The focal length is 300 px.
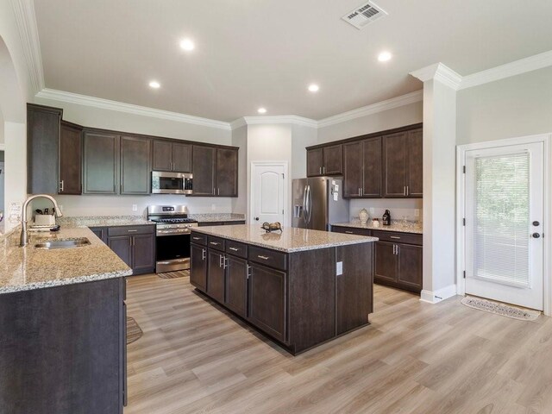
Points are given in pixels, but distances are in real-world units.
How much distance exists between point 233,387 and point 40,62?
427 cm

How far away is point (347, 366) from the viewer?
2.35 metres

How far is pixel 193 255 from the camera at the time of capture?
13.6ft

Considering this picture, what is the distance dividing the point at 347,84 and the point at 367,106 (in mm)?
1153

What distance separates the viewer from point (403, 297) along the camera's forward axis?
4031 millimetres

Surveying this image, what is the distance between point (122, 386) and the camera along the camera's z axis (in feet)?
5.14

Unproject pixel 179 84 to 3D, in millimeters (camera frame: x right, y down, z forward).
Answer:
(-1394, -1781, 4359)

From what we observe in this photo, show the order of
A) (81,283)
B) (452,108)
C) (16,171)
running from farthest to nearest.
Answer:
(452,108)
(16,171)
(81,283)

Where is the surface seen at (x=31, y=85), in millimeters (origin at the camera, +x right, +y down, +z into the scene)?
(-3186, -1579, 3920)

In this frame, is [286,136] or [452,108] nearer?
[452,108]

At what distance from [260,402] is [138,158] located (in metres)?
4.53

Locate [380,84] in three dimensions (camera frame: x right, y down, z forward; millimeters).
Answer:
(1519, -1769, 4359)

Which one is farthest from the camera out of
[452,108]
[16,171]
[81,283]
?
[452,108]

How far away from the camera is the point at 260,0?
2578mm

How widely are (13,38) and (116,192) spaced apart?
282cm

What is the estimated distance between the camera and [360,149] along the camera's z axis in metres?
5.12

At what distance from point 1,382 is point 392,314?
130 inches

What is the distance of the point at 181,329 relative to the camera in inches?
117

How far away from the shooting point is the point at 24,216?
2.39m

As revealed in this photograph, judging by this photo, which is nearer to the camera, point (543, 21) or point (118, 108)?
point (543, 21)

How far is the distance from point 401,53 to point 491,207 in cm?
223

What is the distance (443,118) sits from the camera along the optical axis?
13.0 feet

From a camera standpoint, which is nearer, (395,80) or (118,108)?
(395,80)
